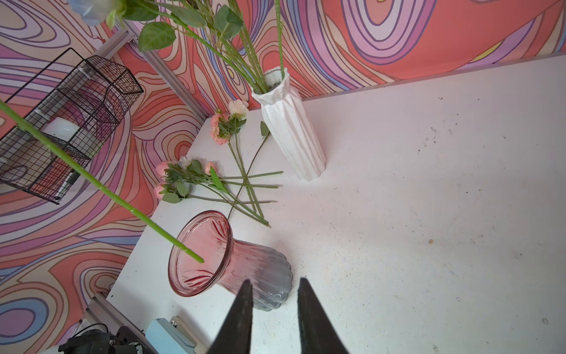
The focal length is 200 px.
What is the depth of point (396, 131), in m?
0.45
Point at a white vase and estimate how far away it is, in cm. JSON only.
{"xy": [289, 126], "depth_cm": 35.5}
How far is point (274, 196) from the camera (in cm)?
51.0
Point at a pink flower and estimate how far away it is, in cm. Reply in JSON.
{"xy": [209, 165], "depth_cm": 65.6}
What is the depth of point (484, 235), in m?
0.30
